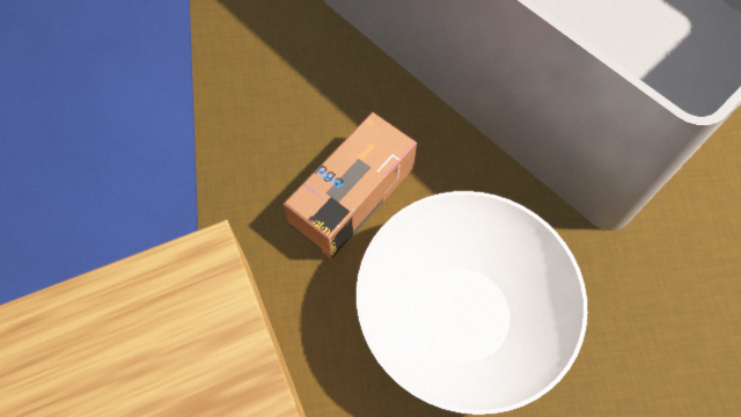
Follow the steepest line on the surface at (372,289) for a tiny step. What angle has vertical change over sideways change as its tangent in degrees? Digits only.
55
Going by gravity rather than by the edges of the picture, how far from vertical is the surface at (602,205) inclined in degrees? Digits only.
0
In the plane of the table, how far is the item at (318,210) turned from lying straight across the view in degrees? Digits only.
51
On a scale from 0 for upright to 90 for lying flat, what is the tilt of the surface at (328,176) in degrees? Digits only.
90
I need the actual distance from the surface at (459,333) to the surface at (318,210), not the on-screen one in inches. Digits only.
2.9
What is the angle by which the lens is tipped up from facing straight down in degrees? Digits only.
25
